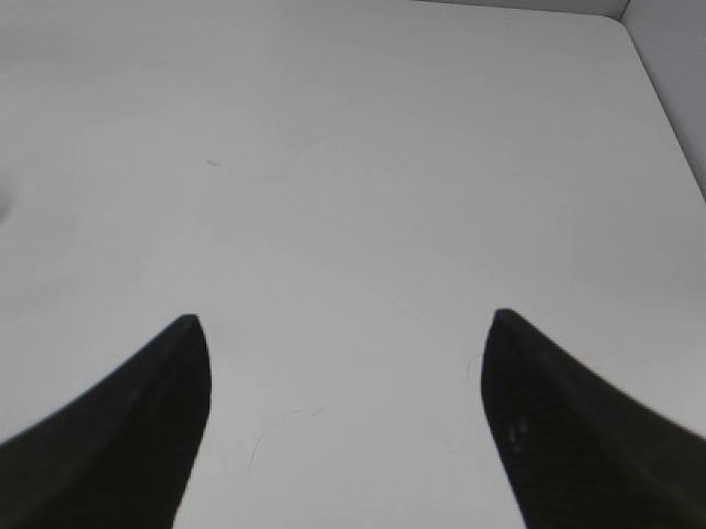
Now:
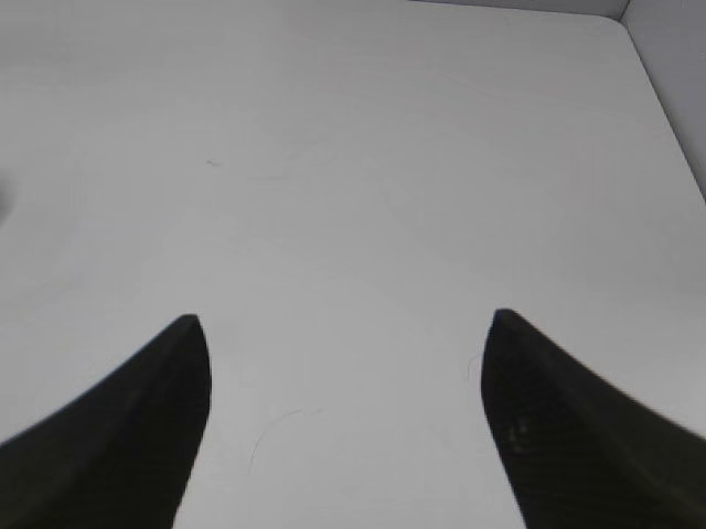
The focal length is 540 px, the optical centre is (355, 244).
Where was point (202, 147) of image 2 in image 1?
[202, 146]
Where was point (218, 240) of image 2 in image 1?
[218, 240]
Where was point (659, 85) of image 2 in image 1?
[659, 85]
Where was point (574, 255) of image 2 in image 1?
[574, 255]
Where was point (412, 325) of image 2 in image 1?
[411, 326]
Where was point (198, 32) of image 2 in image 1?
[197, 31]
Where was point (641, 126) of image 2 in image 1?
[641, 126]
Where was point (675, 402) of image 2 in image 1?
[675, 403]
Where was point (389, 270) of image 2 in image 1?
[389, 270]
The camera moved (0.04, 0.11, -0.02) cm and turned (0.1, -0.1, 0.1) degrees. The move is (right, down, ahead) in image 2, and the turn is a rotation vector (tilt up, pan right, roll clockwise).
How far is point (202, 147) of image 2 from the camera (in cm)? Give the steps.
Same point in image 1: (202, 146)
Lens distortion: small
Corrected for the turn = (202, 146) rotated by (-0.1, 0.1, -0.1) degrees = (203, 147)
Parallax in x = 203 - 202 = 1 px, too small to triangulate
Depth ≈ 45.7 cm
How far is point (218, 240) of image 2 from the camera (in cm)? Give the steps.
Same point in image 1: (218, 240)
Lens distortion: small
Corrected for the turn = (218, 240) rotated by (-0.1, 0.1, -0.1) degrees = (219, 241)
Parallax in x = 219 - 218 = 1 px, too small to triangulate
Depth ≈ 39.7 cm
